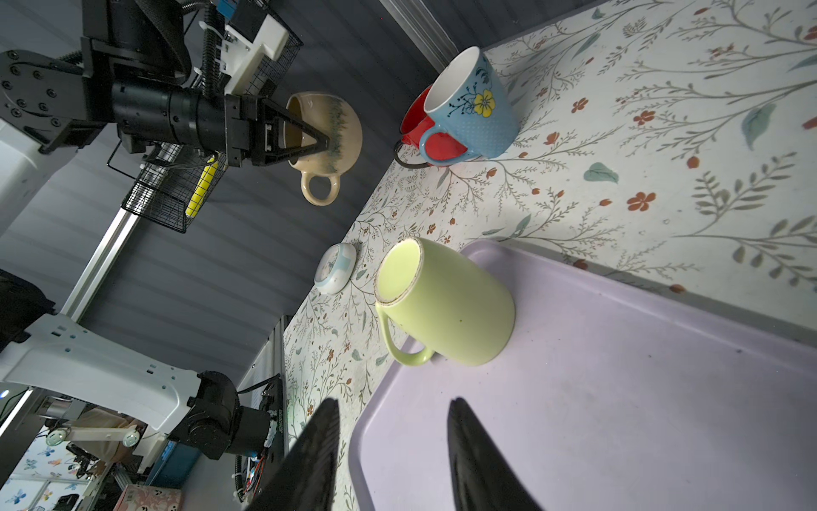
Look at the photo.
<question>Using a camera frame where z increases straight out from the lens, is the z value of the tan mug at (x=321, y=109) larger than that of the yellow-green mug at (x=438, y=295)?</question>
<answer>Yes</answer>
<question>If the camera faces along -z, as in OpenGL, which would have the larger z coordinate, the blue flowered mug at (x=466, y=105) or the yellow-green mug at (x=438, y=295)?</question>
<answer>The yellow-green mug</answer>
<question>Were this image turned on its side clockwise, would the blue flowered mug at (x=466, y=105) be shown above or below the tan mug at (x=321, y=109)?</question>
<answer>Below</answer>
<question>To put the lilac plastic tray at (x=639, y=403) dead centre, is aiming the camera a bit more to the left the correct fix?</question>
<answer>No</answer>
<question>Which way would a fan aimed from the tan mug at (x=321, y=109) at the blue flowered mug at (x=466, y=105) push the air, right or left as seen by the camera?</question>
<answer>Right</answer>
